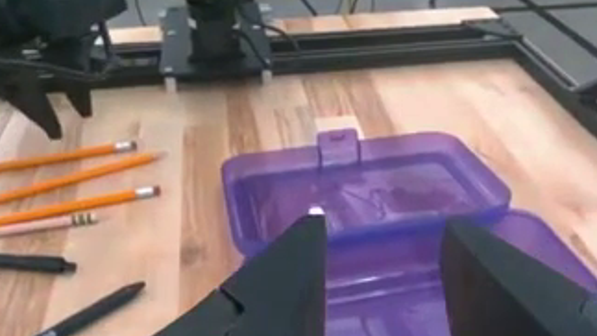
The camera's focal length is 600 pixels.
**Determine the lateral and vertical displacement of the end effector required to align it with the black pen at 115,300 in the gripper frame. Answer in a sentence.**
The alignment correction needed for the black pen at 115,300 in the tool frame is 15.6 centimetres left and 18.9 centimetres down.

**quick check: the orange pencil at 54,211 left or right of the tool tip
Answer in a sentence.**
Horizontally, the orange pencil at 54,211 is offset from the gripper to the left.

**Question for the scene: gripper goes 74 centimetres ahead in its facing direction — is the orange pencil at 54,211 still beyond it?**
Nope

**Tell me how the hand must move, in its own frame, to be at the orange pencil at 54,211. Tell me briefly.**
You'd move 23.5 centimetres left, 17.1 centimetres down and 33.5 centimetres forward.

